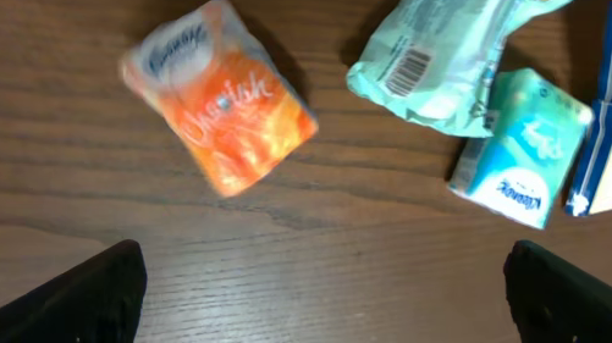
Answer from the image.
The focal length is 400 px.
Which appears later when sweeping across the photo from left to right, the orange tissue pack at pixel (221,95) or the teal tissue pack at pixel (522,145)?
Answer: The teal tissue pack.
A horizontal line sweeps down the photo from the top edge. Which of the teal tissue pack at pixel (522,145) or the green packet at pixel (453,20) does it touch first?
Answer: The green packet.
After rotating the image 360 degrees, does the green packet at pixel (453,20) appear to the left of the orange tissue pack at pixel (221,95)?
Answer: No.
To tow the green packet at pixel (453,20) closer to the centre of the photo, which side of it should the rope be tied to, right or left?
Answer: Left.
